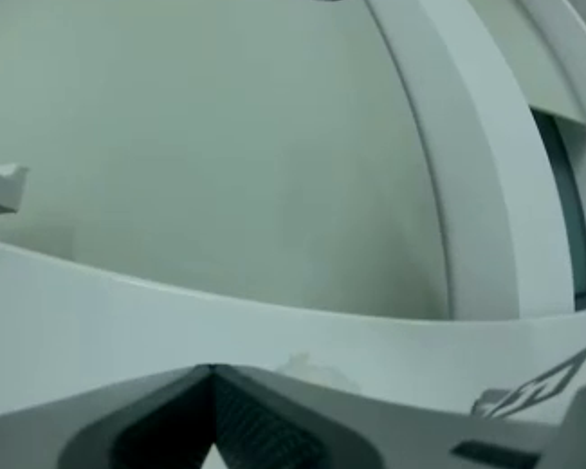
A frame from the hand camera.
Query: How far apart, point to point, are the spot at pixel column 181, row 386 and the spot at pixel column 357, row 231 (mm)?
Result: 506
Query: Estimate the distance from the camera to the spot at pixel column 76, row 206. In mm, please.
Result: 442
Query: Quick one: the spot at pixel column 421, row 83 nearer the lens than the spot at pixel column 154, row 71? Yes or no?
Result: No
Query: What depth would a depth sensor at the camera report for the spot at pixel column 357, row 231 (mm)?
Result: 557
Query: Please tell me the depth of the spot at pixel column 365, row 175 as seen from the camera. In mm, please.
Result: 590
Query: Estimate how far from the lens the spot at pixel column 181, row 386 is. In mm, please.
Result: 84
